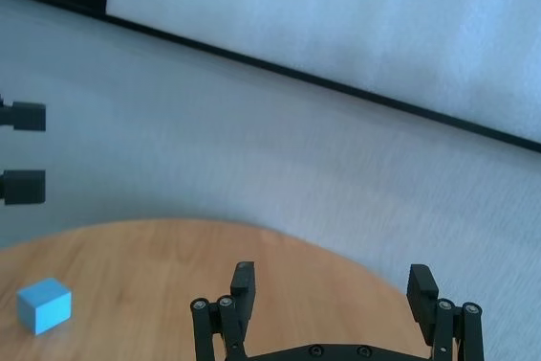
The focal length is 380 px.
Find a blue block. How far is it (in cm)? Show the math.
Position in the image: (45, 302)
Endpoints: (34, 284), (55, 325)
Size in pixels = sqrt((55 - 34)^2 + (325 - 284)^2) = 46 px
Actual size ≈ 4.2 cm
Distance = focal length * actual size / size in pixels = 380 * 4.2 / 46 = 34.7 cm
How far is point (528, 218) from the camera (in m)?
0.491
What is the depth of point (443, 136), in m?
0.491
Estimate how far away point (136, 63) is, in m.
0.586
